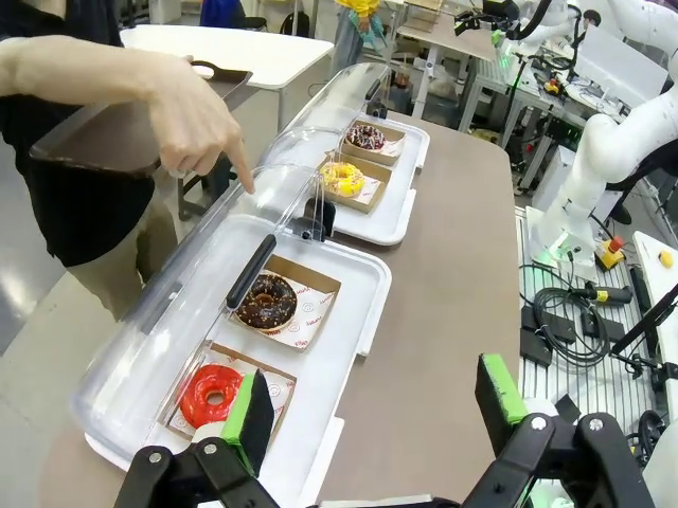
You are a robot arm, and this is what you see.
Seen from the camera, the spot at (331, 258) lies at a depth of 0.629 m.
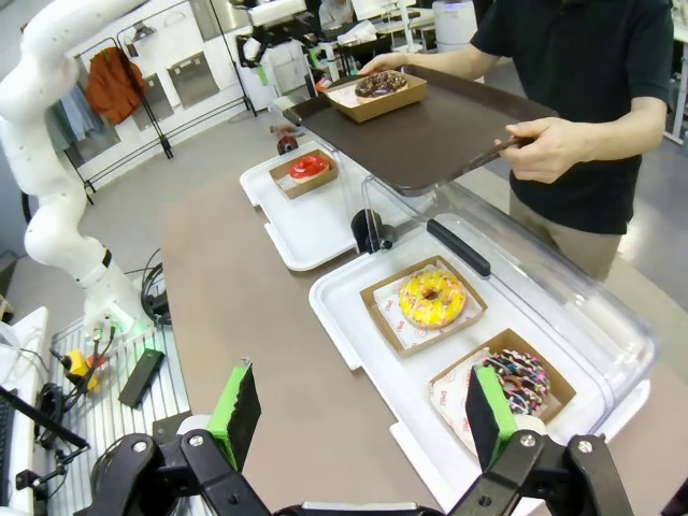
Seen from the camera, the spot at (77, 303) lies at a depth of 2.166 m.
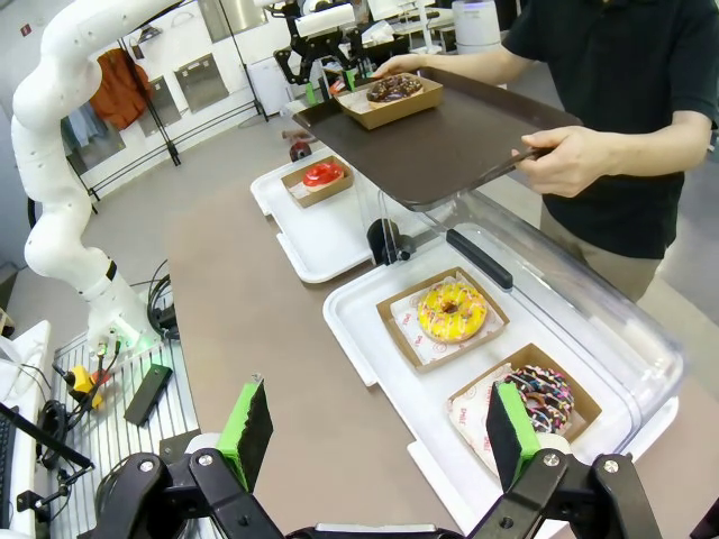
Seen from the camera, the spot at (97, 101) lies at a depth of 2.891 m.
